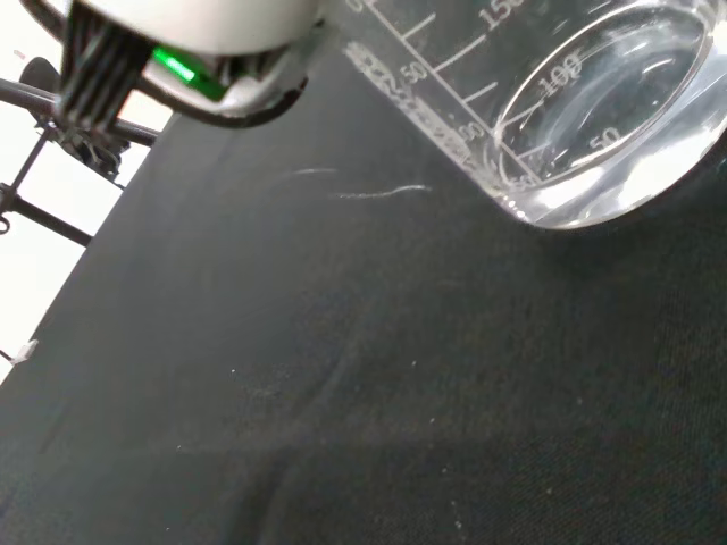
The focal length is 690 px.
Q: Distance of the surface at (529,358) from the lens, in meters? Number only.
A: 0.145
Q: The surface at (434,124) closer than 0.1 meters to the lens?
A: No.
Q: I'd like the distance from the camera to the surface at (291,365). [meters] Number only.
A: 0.219
